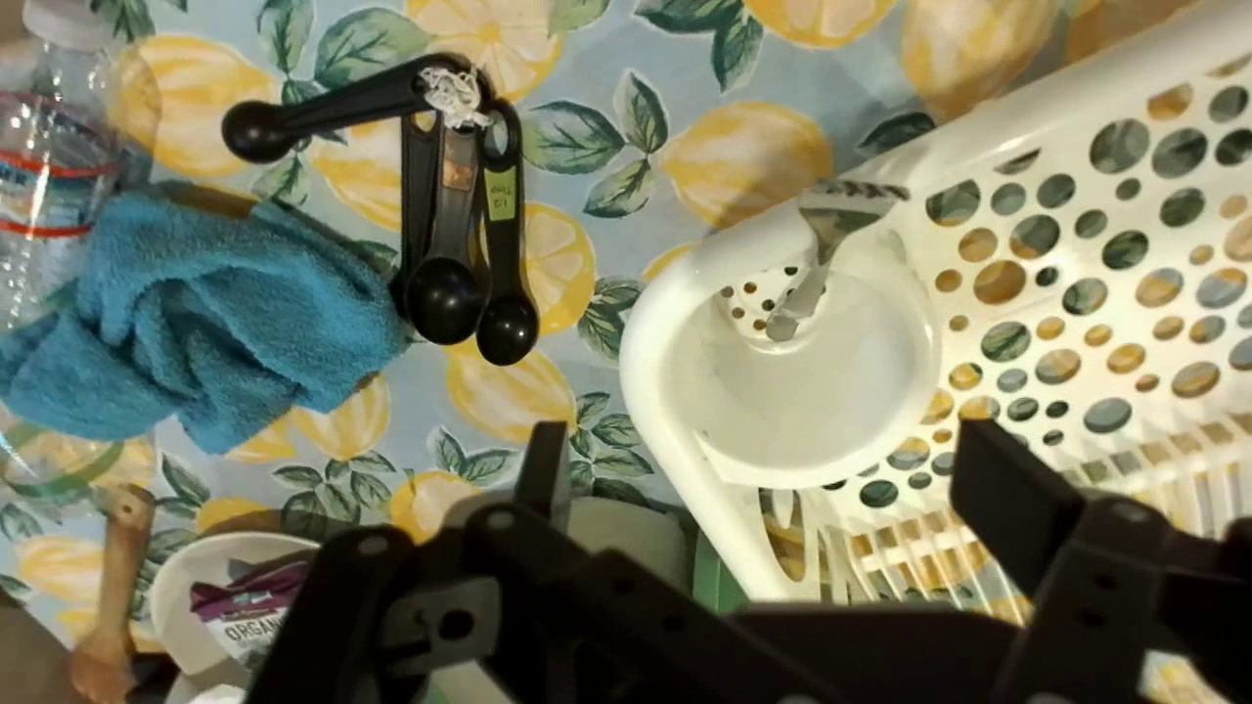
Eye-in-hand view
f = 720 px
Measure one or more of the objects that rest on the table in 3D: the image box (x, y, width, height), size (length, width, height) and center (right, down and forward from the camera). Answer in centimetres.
- black measuring spoon: [406, 126, 81, 219], [11.1, 3.9, 2.2], [-9.3, -6.0, 37.6] cm
- black measuring spoon: [476, 101, 63, 265], [13.4, 3.1, 1.9], [-6.3, -5.7, 37.6] cm

